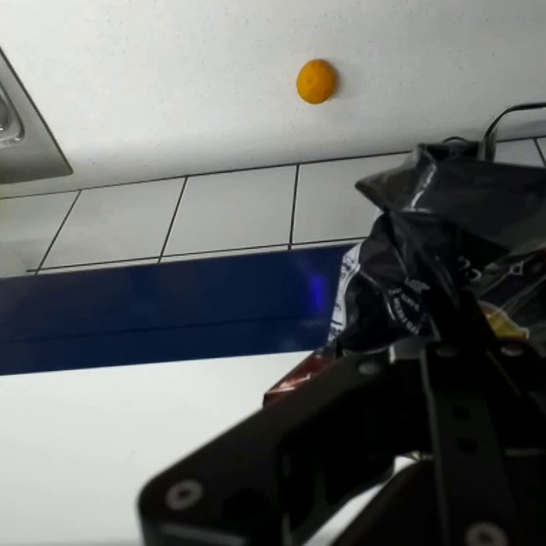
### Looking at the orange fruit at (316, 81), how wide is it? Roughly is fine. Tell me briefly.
Looks like 6 cm.

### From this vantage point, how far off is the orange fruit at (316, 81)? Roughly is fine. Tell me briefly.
Roughly 83 cm from the viewpoint.

